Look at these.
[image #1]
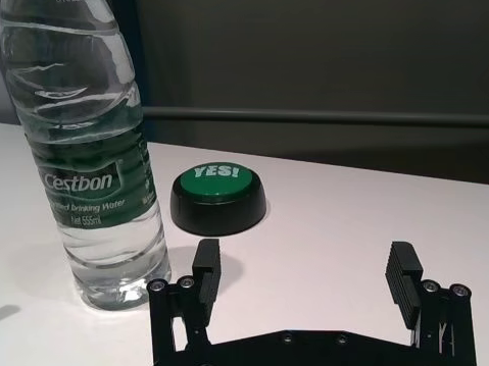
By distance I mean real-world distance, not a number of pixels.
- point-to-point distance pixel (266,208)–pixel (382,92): 57.4 cm
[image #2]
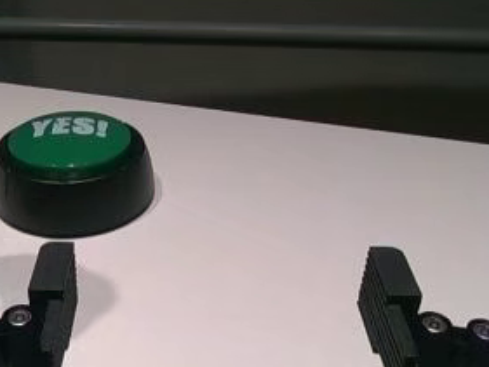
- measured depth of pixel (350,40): 71.5 cm
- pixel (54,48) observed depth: 94.7 cm
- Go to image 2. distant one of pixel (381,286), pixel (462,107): pixel (462,107)
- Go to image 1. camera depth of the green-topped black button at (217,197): 34.1 cm
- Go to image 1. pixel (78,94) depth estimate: 20.5 cm
